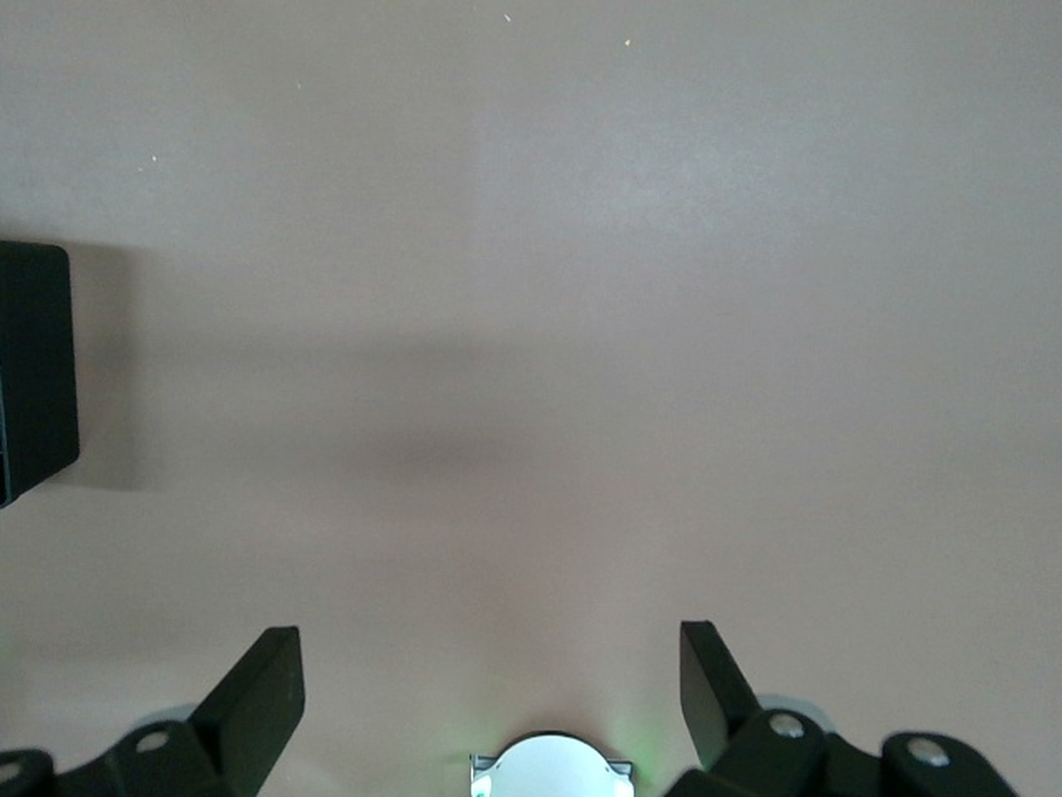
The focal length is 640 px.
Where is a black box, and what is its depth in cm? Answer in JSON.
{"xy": [38, 394], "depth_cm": 59.6}
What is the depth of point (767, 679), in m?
0.71
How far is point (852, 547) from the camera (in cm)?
67.3
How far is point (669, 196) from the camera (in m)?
0.59
